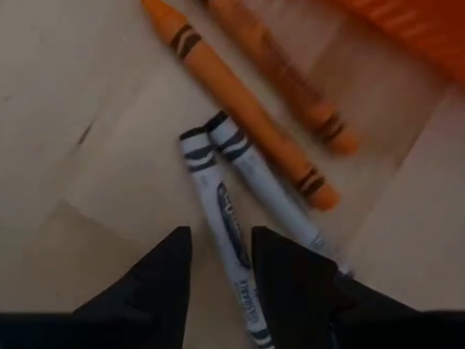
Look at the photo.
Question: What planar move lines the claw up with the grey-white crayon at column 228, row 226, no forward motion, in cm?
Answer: Right 0.1 centimeters, up 0.7 centimeters

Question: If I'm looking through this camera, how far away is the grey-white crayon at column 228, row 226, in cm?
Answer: 10.5 centimeters

